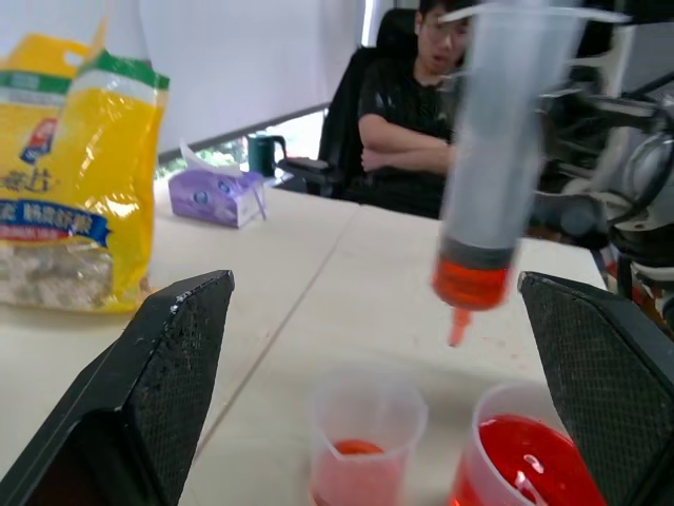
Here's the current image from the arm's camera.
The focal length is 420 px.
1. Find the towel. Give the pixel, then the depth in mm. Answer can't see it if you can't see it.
can't see it
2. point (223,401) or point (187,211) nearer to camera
Point (223,401) is closest.
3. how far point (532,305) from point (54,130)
About 475 millimeters, straight-line.
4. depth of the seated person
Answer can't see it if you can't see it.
Close to 1160 millimeters.
